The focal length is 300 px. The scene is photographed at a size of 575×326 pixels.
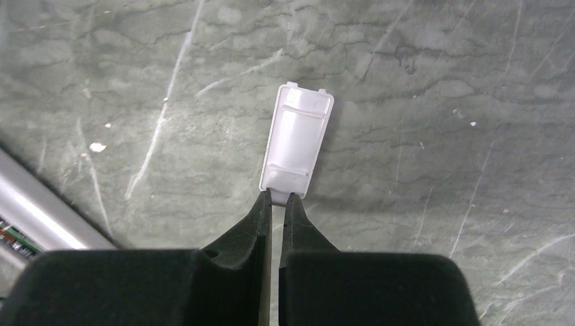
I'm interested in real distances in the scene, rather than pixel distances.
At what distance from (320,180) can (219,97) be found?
0.066 m

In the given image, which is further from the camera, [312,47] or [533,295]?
[533,295]

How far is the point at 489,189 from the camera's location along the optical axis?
0.151m

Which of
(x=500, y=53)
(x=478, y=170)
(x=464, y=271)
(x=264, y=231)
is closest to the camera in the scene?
(x=264, y=231)

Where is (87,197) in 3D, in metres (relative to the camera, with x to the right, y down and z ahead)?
(-0.119, 0.021, 0.169)

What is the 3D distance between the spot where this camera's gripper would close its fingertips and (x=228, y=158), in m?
0.034

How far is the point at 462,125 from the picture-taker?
0.452ft

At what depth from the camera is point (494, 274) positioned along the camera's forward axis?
176 millimetres

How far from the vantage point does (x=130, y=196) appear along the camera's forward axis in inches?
6.56

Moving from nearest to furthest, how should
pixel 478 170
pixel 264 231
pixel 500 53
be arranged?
pixel 264 231
pixel 500 53
pixel 478 170

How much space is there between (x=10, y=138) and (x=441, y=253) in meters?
0.246

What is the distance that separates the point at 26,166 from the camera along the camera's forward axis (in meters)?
0.162

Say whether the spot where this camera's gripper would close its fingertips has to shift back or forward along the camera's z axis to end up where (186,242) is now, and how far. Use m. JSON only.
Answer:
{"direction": "forward", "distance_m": 0.029}

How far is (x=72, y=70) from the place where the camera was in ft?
0.451

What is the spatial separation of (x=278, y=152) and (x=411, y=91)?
2.65 inches

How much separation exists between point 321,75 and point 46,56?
0.419ft

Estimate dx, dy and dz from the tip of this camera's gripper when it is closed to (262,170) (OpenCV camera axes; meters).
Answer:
(-0.010, -0.014, 0.002)

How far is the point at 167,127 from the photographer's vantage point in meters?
0.147

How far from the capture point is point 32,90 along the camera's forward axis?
0.143m

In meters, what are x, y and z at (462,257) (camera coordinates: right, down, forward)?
(0.100, 0.056, 0.171)

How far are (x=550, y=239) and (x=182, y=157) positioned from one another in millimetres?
207

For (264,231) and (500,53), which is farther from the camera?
(500,53)

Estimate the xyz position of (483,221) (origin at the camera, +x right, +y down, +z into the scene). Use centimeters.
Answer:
(10.4, 3.2, 16.0)

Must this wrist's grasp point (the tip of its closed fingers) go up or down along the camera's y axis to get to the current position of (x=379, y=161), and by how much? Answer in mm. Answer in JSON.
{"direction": "up", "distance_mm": 19}

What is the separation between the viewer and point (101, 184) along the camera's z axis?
0.164m

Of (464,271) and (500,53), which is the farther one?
(464,271)

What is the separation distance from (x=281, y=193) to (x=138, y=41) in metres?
0.097
